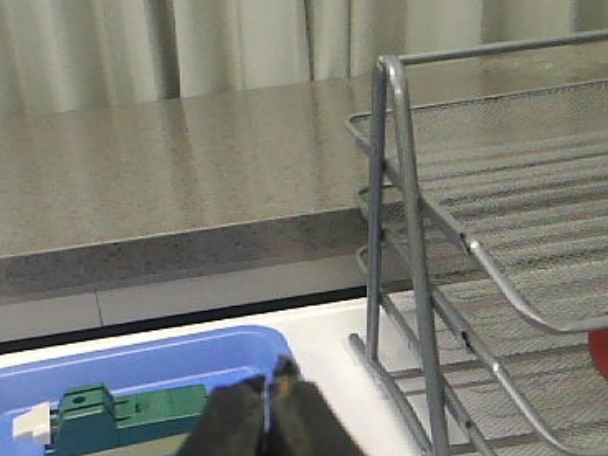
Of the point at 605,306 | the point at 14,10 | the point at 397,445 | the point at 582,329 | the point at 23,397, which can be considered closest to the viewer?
the point at 582,329

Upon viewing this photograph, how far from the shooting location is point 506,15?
1.365m

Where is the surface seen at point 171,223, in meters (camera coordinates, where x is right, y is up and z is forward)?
(-0.124, 0.004, 0.750)

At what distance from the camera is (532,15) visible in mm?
1359

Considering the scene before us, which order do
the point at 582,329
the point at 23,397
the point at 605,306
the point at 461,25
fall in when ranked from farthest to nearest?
1. the point at 461,25
2. the point at 23,397
3. the point at 605,306
4. the point at 582,329

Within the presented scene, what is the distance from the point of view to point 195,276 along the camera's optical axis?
749 mm

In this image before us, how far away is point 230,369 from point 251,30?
72.0cm

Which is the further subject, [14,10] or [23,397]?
[14,10]

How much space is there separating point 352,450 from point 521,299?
314 millimetres

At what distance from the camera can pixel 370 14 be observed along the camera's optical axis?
127.2cm

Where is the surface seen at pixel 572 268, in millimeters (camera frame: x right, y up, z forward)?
(151, -23, 467)

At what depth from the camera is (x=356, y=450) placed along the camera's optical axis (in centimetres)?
9.3

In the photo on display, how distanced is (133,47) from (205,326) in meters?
0.629

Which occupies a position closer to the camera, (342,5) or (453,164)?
(453,164)

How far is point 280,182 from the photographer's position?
843 millimetres

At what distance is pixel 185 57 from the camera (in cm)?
125.5

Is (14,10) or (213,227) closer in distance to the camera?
(213,227)

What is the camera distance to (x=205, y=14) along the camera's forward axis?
1.250 metres

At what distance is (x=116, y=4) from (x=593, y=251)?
0.922 metres

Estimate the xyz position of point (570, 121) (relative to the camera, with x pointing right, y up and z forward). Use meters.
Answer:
(0.227, 0.091, 0.710)

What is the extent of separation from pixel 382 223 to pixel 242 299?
0.766 feet

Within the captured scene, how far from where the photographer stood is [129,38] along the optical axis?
123.2 cm

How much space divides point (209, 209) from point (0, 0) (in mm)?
636
